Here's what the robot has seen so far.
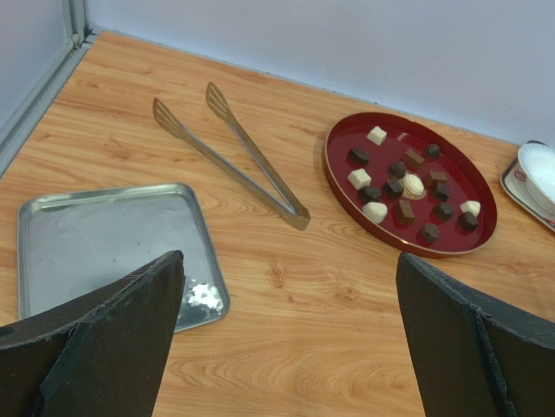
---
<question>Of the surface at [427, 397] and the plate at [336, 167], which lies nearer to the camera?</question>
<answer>surface at [427, 397]</answer>
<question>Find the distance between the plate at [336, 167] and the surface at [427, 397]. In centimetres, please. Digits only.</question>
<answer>51.3</answer>
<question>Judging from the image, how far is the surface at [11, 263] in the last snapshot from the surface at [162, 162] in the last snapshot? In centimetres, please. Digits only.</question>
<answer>20.7</answer>
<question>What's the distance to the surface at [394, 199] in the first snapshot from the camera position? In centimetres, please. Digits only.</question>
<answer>59.2</answer>
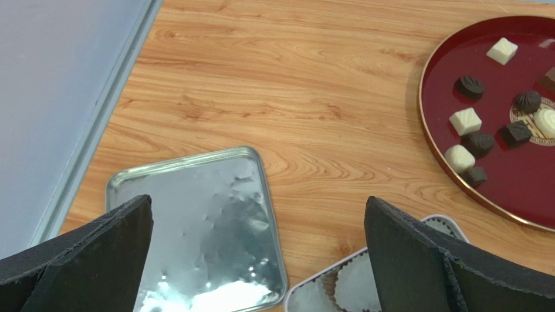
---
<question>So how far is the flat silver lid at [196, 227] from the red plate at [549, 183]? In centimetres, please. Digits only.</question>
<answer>40.1</answer>
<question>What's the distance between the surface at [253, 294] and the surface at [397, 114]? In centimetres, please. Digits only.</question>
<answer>28.1</answer>
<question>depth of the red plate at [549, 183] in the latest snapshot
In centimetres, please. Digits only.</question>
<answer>44.0</answer>
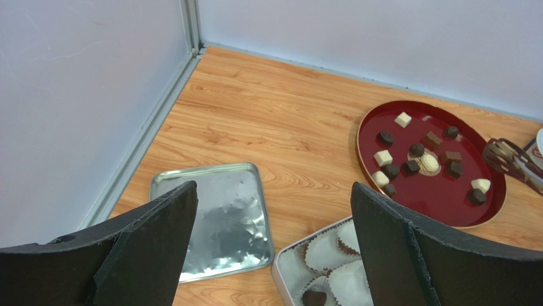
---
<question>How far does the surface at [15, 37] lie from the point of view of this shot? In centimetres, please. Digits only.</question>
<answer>29.5</answer>
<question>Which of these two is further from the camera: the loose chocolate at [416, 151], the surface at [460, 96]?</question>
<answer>surface at [460, 96]</answer>
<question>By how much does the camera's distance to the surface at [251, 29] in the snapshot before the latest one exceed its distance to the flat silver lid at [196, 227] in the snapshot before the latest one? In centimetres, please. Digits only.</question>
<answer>13.6</answer>
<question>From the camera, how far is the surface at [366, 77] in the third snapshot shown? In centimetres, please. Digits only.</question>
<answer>70.5</answer>
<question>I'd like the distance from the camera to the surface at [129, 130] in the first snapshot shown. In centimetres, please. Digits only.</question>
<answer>54.4</answer>
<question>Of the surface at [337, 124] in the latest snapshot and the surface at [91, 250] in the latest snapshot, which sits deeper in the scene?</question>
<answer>surface at [337, 124] in the latest snapshot</answer>
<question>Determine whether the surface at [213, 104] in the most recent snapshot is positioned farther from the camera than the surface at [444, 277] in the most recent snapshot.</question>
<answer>yes</answer>
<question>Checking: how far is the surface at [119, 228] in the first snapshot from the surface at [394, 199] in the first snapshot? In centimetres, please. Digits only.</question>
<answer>38.9</answer>
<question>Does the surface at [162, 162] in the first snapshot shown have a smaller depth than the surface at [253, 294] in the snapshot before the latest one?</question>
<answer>no</answer>
